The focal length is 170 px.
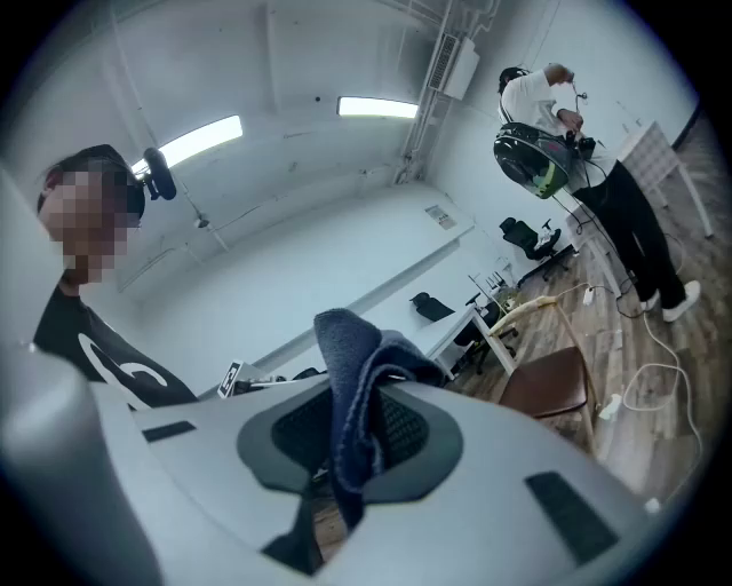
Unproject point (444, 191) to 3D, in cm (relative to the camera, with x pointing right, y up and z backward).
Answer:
(180.4, 209.4, -307.9)

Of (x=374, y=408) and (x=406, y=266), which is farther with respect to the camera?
(x=406, y=266)

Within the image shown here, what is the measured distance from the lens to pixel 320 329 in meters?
0.100

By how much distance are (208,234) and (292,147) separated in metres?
1.471

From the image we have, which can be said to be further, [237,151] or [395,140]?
[395,140]

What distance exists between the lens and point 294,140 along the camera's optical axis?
1592 mm

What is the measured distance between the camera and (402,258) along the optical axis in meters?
2.291

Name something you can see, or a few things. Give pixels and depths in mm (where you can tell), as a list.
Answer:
- cloth [350, 355]: 88 mm
- chair seat [547, 385]

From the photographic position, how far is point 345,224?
239.5 centimetres

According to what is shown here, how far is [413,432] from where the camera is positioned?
2.38 inches

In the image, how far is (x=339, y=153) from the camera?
2.065 meters

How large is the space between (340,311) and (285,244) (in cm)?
232.8

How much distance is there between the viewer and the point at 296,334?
5.644 ft

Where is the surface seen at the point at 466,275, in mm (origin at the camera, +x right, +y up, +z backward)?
(1723, 272, -2477)

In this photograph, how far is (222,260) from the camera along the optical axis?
1.918 metres

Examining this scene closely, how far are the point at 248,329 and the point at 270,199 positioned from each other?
5.336 ft

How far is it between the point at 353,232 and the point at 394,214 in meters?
0.812

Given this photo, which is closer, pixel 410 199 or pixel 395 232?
pixel 395 232
